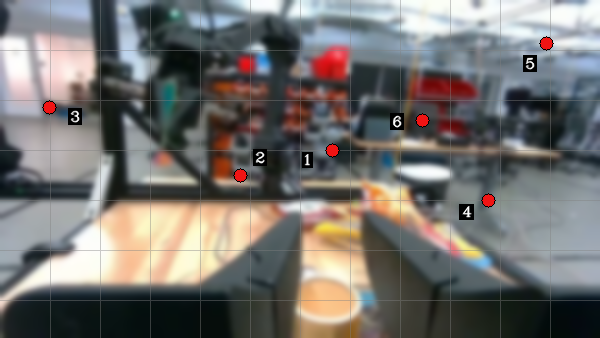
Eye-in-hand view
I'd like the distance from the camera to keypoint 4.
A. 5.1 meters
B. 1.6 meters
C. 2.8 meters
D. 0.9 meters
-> C
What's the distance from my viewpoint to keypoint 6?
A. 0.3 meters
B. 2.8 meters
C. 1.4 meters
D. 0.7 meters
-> B
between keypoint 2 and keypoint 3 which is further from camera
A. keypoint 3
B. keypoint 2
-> A
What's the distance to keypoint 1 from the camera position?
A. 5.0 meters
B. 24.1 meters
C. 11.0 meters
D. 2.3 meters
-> D
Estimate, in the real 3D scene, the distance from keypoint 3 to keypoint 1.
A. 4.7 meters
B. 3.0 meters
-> A
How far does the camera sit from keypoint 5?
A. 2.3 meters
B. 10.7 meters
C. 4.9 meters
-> C
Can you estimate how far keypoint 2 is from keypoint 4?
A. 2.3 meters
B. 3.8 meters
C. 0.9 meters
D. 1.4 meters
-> A
